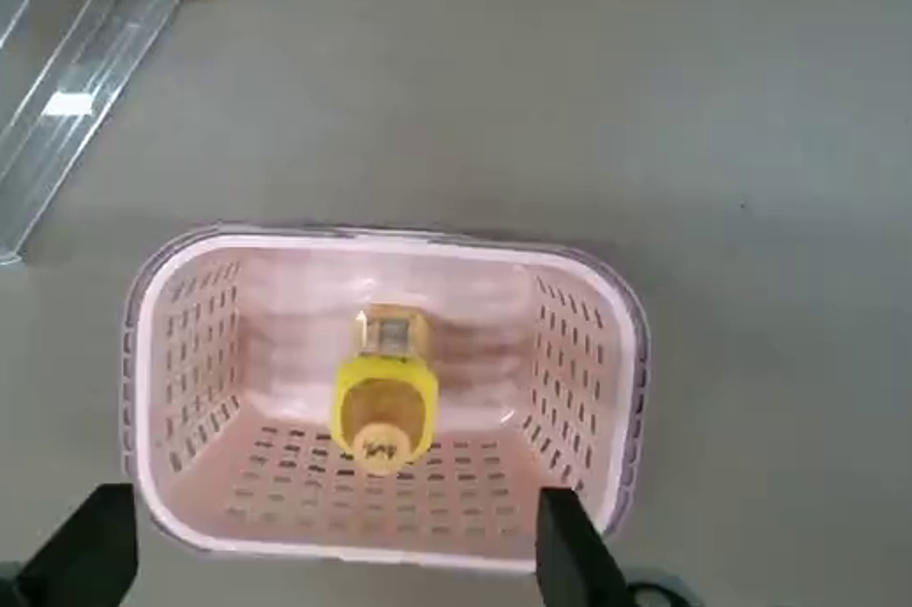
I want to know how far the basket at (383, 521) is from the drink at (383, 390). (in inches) 4.7
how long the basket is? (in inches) 11.8
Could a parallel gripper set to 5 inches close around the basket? No
